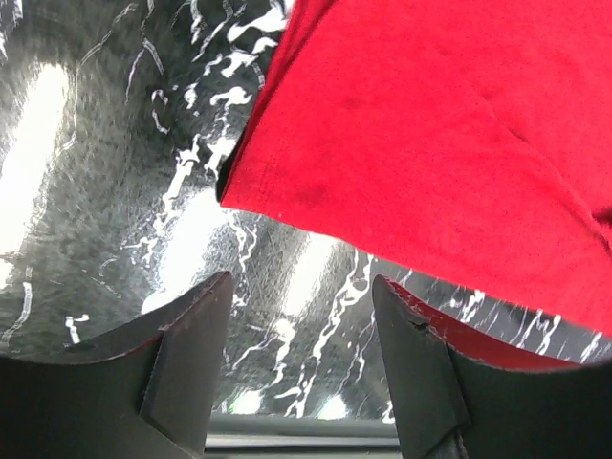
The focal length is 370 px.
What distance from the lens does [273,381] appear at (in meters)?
0.314

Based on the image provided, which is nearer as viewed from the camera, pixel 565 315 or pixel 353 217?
pixel 353 217

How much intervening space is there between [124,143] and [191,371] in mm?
159

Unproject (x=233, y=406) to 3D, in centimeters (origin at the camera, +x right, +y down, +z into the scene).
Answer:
(-6.1, 14.4, 30.7)

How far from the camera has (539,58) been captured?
307mm

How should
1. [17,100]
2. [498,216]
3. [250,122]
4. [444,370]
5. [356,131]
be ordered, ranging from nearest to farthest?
[444,370] < [17,100] < [250,122] < [356,131] < [498,216]

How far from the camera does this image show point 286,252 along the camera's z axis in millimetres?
276

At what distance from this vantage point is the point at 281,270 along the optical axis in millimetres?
279

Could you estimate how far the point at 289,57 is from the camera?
0.226m

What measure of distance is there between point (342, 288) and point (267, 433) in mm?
156

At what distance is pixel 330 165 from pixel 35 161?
0.172 metres

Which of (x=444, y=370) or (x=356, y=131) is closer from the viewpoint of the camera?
(x=444, y=370)

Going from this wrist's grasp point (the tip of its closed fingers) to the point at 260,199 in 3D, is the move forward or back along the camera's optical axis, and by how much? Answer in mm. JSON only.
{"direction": "forward", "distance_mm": 91}

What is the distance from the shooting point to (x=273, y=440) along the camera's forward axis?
345mm

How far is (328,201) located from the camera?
0.874 feet

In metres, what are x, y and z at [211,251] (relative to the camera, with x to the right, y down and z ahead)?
(-0.065, 0.013, 0.252)

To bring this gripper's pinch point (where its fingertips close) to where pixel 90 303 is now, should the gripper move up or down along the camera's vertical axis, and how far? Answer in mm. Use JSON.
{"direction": "down", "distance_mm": 25}

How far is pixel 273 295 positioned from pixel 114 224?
4.78 inches

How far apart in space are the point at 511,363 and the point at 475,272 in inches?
13.06

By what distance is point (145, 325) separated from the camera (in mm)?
88

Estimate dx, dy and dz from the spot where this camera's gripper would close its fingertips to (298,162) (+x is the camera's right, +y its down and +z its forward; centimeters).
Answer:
(-0.4, -6.6, 9.9)

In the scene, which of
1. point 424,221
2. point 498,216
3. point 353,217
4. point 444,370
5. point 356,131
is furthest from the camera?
point 498,216

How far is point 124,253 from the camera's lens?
22.9 cm

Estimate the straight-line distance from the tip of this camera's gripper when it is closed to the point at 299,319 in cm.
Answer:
16.3

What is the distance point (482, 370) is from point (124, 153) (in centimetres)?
21.0

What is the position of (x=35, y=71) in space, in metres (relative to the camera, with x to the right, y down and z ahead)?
(-0.134, -0.080, 0.181)

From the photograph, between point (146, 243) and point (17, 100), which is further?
point (146, 243)
